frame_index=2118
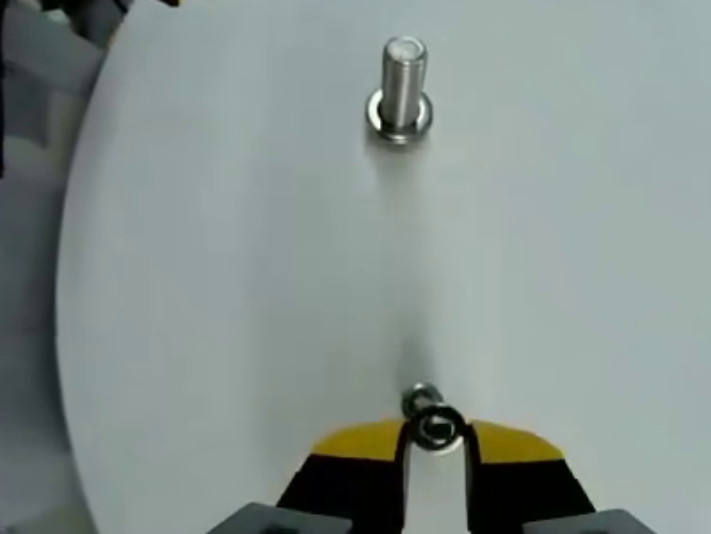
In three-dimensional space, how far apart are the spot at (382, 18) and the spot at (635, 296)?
248 millimetres
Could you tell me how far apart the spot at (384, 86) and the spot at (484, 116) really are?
77 millimetres
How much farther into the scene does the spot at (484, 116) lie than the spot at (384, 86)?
43 millimetres
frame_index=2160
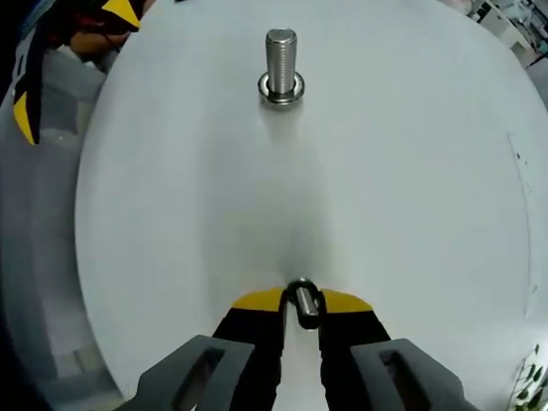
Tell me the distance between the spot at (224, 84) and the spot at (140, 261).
168 millimetres
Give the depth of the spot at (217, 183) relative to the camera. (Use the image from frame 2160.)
150 millimetres
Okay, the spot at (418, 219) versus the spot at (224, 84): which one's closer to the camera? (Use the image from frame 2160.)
The spot at (418, 219)
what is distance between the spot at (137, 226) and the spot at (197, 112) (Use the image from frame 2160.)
109 millimetres
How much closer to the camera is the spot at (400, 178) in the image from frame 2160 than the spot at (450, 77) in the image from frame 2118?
67 millimetres
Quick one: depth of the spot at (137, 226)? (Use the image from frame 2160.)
149 millimetres
